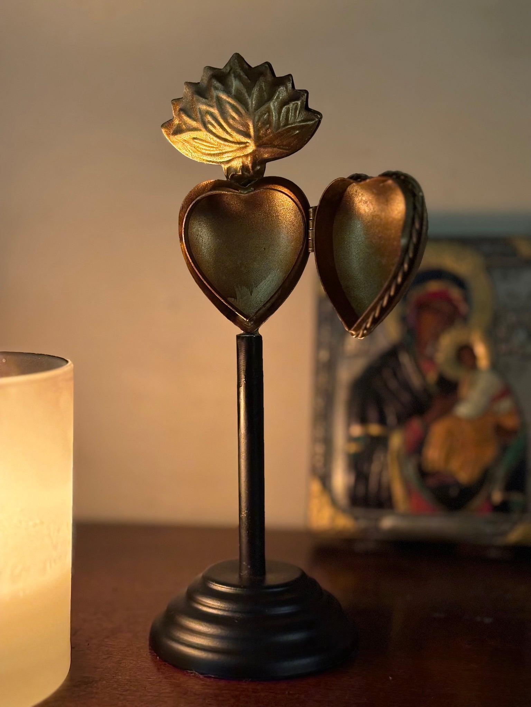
The camera is separated from the black metal rod by 479 mm.
Looking through the camera, the round weighted base at [253, 625] is about 458 mm away.
The scene depth at the standing sacred heart reliquary at [251, 287] is 476 mm.
The depth of pixel [402, 494] is 619 mm.
The distance from the camera to the small brass hinge is 464 mm.
Looking through the camera, pixel [205, 109] is about 473 mm away.
